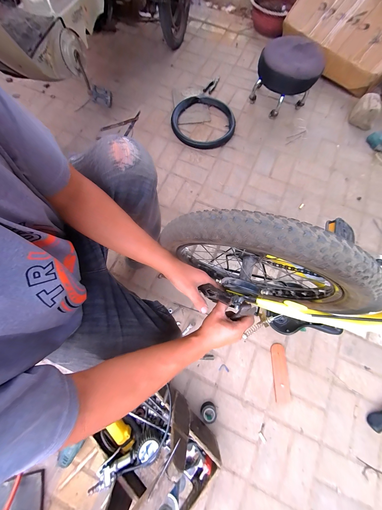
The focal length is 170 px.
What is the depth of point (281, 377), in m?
0.63
